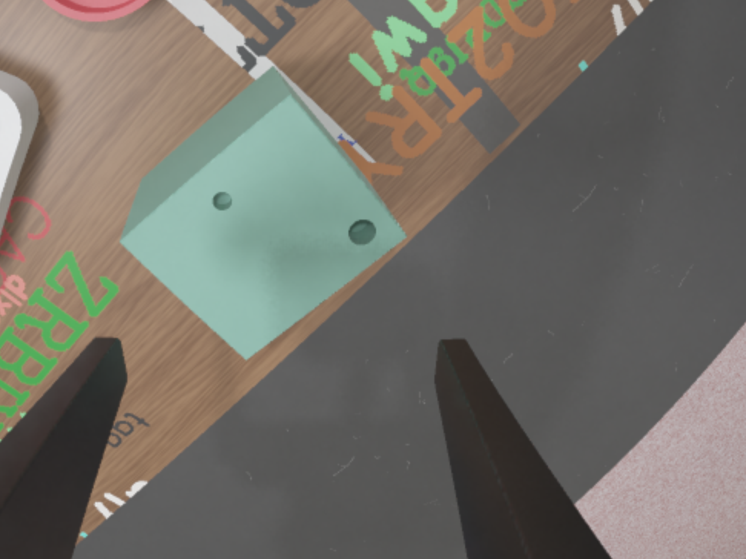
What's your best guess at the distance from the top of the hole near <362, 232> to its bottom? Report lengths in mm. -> About 11 millimeters.
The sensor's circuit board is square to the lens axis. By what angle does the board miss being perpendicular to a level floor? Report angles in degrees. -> About 59 deg.
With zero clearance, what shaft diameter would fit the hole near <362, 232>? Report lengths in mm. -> About 9 millimeters.
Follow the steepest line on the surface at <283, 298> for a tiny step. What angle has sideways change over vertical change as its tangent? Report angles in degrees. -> About 90 deg.
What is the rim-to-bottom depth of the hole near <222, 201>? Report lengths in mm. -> About 5 millimeters.
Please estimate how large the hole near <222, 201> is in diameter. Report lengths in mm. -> About 6 millimeters.
